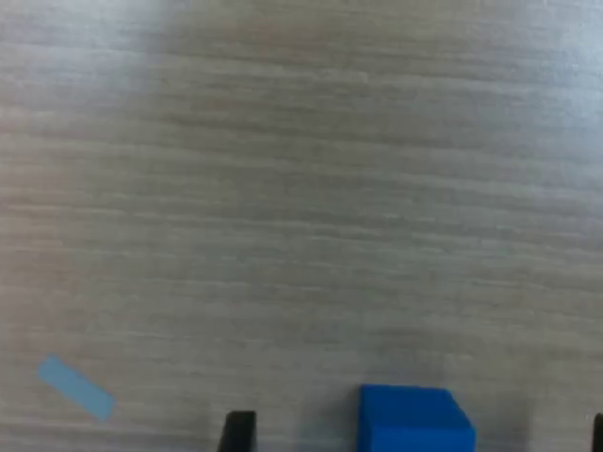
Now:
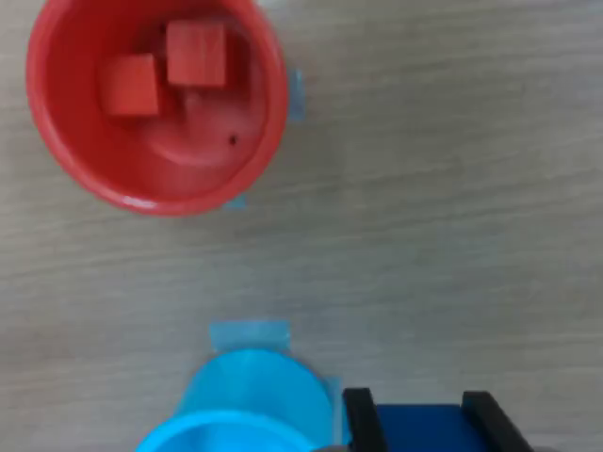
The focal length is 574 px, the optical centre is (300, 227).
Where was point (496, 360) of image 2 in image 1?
out of view
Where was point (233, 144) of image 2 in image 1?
out of view
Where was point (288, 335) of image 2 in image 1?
out of view
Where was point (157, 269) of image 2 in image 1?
out of view
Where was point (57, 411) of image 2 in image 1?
out of view
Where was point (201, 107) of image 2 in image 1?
out of view
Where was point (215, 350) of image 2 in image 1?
out of view
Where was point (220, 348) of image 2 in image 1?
out of view
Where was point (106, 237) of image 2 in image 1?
out of view
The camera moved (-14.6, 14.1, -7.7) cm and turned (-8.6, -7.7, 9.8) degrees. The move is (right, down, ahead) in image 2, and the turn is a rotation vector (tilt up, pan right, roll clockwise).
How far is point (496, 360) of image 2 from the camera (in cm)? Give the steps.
In image 1: out of view, so can't triangulate
Estimated depth ≈ 30.7 cm
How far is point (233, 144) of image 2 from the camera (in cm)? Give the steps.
In image 1: out of view, so can't triangulate
Estimated depth ≈ 28.0 cm
